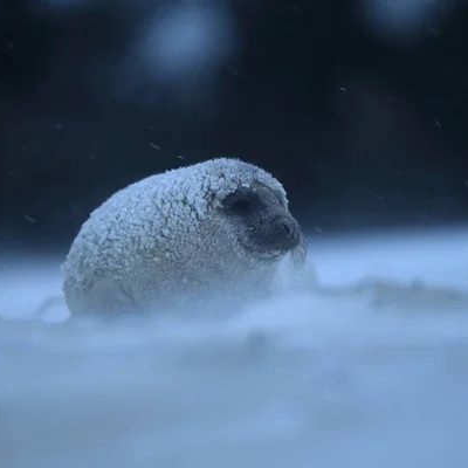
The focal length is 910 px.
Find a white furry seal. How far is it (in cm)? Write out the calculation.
Position in the image: (184, 242)
Opposite edges: (64, 275), (289, 214)
Span in pixels = √((289 - 64)² + (275 - 214)²) = 233 px
Actual span ≈ 58.0 cm
Distance = focal length × actual span / span in pixels = 910 × 58.0 / 233 = 226.5 cm
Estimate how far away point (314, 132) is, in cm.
266.2
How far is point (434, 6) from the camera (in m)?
2.476
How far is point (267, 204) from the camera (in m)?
2.291
